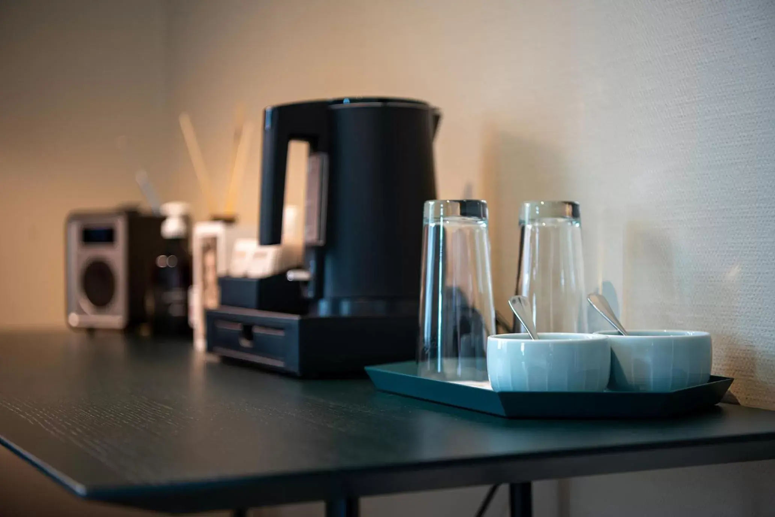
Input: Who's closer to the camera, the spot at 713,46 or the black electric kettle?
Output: spot at 713,46
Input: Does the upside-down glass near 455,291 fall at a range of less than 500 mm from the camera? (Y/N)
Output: N
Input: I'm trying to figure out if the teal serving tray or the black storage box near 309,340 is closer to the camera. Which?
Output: teal serving tray
